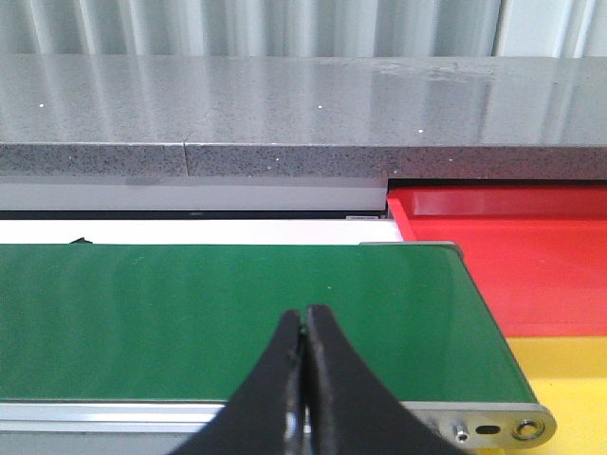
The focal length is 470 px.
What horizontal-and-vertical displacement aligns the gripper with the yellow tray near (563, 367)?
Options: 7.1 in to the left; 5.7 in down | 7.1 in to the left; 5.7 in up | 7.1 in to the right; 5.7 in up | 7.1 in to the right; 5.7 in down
7.1 in to the right; 5.7 in down
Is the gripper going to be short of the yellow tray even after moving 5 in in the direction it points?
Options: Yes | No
Yes
